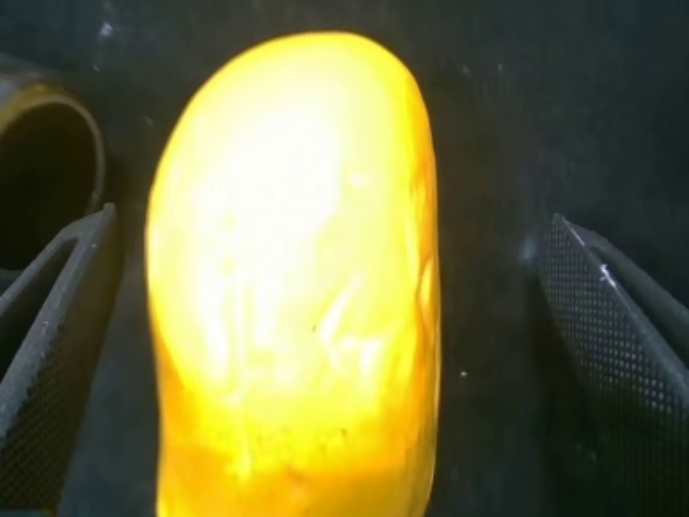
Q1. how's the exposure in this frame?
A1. Blown out in the middle, dark elsewhere

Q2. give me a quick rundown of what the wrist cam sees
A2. A big yellow, rounded object with some wrinkles and small dark specks sits between two dark textured gripper fingers. It runs off the bottom of the frame and rests against a dark background. At the left edge there's part of a round, hollow opening with a tan rim.

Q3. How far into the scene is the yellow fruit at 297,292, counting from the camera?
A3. 0.095 m.

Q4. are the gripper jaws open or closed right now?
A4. Open, jaws spread apart

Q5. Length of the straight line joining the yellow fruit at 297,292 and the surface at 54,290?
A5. 0.042 m.

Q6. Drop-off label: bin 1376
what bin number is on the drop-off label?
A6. The drop-off label says bin 1376.

